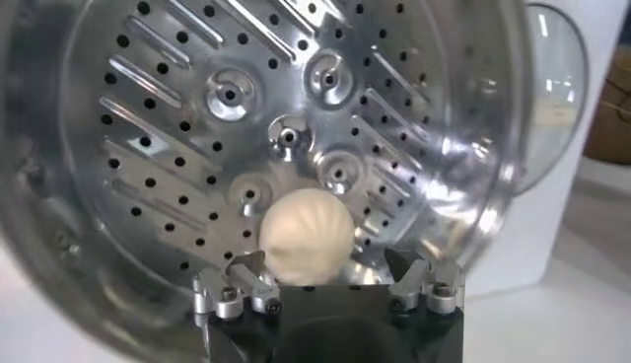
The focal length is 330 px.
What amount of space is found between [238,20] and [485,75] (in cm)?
17.8

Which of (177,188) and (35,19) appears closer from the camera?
(35,19)

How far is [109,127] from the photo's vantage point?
20.2 centimetres

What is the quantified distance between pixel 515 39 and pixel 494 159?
8.3 cm

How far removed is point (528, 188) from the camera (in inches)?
21.96

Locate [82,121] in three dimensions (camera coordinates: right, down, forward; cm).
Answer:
(-14.2, -3.9, 19.4)

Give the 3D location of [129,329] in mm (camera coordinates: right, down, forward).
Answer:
(-105, 80, 180)

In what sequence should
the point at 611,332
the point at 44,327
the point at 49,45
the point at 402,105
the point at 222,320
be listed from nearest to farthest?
the point at 222,320
the point at 49,45
the point at 402,105
the point at 44,327
the point at 611,332

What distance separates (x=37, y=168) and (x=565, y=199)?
0.752m

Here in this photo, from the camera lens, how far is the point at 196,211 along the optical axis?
242mm

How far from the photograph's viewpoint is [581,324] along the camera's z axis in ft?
1.718

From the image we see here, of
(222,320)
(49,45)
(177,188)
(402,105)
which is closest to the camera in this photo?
(222,320)

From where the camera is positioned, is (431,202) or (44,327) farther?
(44,327)

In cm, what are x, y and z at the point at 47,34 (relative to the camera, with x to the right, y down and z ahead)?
(-13.9, -7.9, 16.5)

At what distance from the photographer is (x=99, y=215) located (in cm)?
21.3

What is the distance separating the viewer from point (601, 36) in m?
0.512

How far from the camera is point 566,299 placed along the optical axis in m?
0.586

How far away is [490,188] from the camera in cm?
24.3

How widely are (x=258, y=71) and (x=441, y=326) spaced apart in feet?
0.619

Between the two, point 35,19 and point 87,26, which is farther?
point 87,26

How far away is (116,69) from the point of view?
0.194 meters

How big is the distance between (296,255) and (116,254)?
0.406 feet

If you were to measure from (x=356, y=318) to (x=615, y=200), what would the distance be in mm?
907
